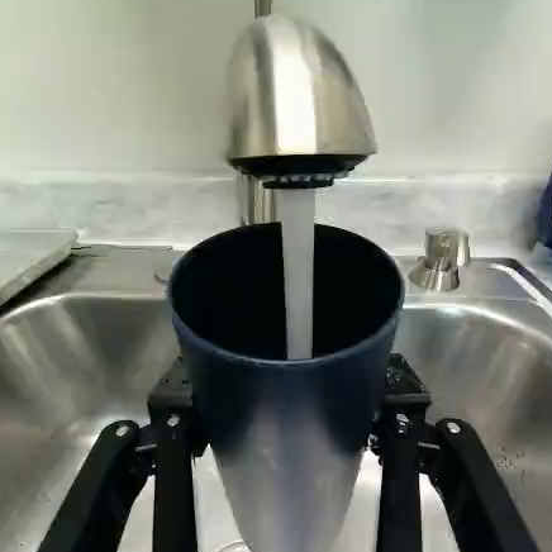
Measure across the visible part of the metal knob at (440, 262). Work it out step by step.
Physical size ~ 7.0 cm
Endpoints: (429, 290), (454, 228)
Size in pixels = sqrt((454 - 429)**2 + (290 - 228)**2) = 67 px
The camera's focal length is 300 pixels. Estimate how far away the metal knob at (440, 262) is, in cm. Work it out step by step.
Distance = focal length * physical size / size in pixels = 300 * 7.0 / 67 = 31.3 cm
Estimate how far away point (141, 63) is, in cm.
34.2
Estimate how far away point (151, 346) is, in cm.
36.0
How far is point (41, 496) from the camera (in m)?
0.33
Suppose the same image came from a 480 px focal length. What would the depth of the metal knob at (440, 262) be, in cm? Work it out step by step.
Distance = focal length * physical size / size in pixels = 480 * 7.0 / 67 = 50.1 cm
